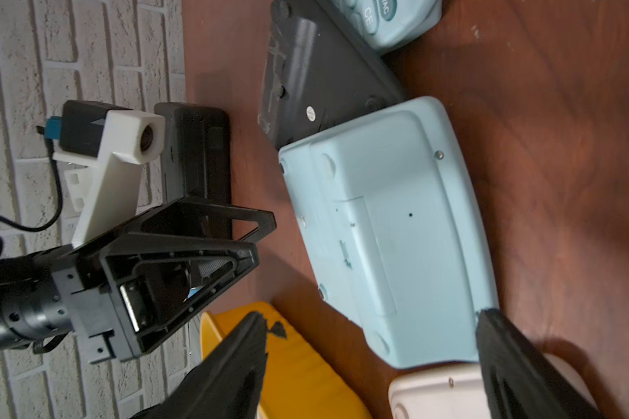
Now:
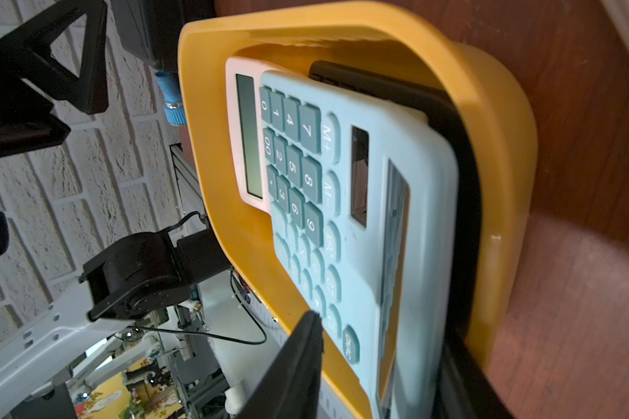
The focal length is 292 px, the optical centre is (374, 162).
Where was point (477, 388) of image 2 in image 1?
on the gripper
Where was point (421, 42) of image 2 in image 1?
out of view
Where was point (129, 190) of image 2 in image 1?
hidden
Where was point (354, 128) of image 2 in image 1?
out of view
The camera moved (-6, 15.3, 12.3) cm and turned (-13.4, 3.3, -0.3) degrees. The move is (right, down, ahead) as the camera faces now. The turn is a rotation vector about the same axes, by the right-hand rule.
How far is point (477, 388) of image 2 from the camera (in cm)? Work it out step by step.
Same point in image 1: it moves with the camera, so can't triangulate
Estimated depth ≈ 6.6 cm
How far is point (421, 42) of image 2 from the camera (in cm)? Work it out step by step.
Same point in image 1: out of view, so can't triangulate
Estimated depth ≈ 6.8 cm
